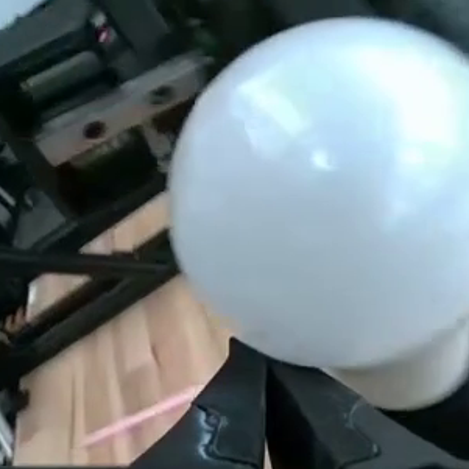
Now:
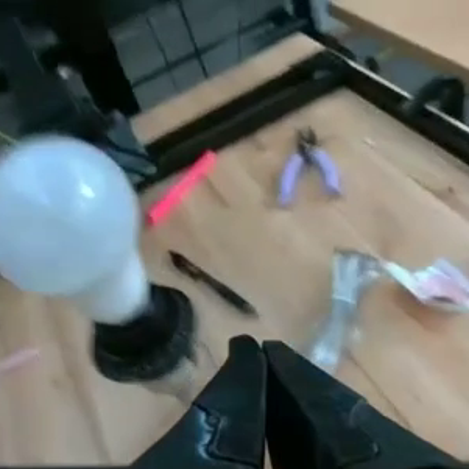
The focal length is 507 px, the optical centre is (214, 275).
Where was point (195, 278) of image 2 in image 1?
hidden
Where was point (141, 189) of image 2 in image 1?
hidden
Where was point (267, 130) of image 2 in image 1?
hidden
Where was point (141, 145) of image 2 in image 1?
hidden
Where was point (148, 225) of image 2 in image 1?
hidden
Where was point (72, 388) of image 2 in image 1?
hidden
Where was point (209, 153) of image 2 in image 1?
hidden
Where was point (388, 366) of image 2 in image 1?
out of view
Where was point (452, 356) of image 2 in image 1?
out of view
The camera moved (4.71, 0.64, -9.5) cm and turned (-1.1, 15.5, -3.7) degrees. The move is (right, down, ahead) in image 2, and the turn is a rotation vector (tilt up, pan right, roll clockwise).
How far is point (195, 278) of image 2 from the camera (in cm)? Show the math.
In image 1: hidden, so can't triangulate
Depth ≈ 50.6 cm
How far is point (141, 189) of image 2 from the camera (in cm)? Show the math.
In image 1: hidden, so can't triangulate
Depth ≈ 61.0 cm
